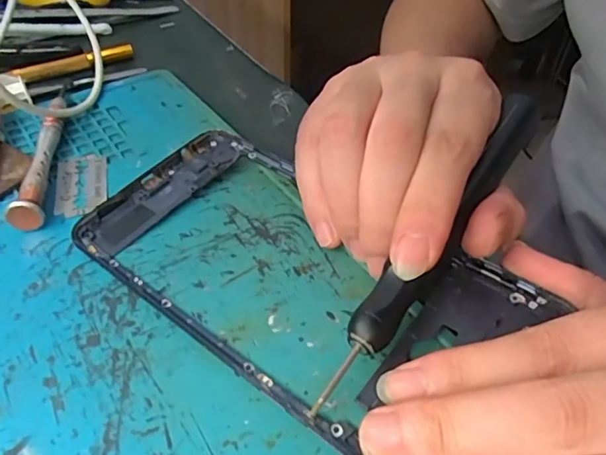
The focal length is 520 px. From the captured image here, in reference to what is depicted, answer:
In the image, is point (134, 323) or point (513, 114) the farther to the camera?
point (513, 114)

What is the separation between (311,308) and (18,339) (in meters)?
0.10

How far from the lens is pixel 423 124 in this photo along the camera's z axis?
0.589ft

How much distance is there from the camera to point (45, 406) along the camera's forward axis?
0.16 metres

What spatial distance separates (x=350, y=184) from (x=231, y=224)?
0.06 m

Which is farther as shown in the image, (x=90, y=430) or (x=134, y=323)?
(x=134, y=323)

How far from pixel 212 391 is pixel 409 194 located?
0.295 ft

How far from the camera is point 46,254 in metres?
0.20

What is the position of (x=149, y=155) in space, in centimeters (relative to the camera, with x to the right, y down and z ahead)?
(-7.3, -3.4, 24.9)

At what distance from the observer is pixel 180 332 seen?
0.589 feet

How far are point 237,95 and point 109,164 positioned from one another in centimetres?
8.4

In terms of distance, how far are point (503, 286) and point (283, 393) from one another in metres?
0.09

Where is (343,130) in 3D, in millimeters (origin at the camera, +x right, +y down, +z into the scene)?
(14, -34, 185)

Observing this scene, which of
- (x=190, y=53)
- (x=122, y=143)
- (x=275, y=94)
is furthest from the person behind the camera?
(x=190, y=53)

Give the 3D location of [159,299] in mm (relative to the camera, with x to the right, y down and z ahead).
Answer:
(-52, 26, 187)

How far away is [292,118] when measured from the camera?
27.7cm

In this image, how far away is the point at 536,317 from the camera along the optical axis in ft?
0.58

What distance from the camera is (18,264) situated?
7.88 inches

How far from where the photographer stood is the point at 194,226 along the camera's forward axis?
0.710 ft

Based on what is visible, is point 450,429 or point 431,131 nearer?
point 450,429

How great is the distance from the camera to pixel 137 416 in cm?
15.9

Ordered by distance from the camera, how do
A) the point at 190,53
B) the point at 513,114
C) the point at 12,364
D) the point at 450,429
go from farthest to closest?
the point at 190,53 → the point at 513,114 → the point at 12,364 → the point at 450,429

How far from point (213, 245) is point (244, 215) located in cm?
2.1
